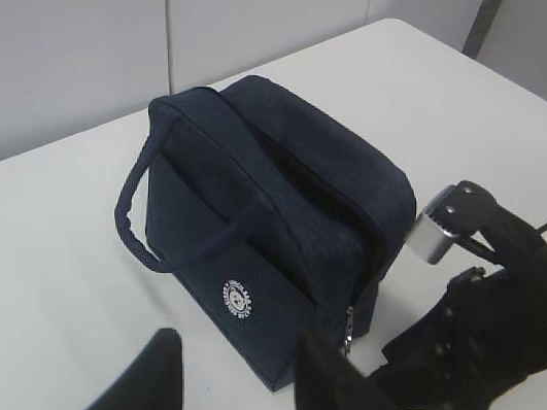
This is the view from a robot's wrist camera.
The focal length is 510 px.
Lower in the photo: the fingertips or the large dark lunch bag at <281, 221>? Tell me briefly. The fingertips are lower in the photo.
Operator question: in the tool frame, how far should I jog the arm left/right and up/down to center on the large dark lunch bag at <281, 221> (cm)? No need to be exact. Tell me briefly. You'd move 3 cm right and 4 cm down.
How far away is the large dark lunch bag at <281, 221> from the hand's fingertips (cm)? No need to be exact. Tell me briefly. I estimate 22 cm.
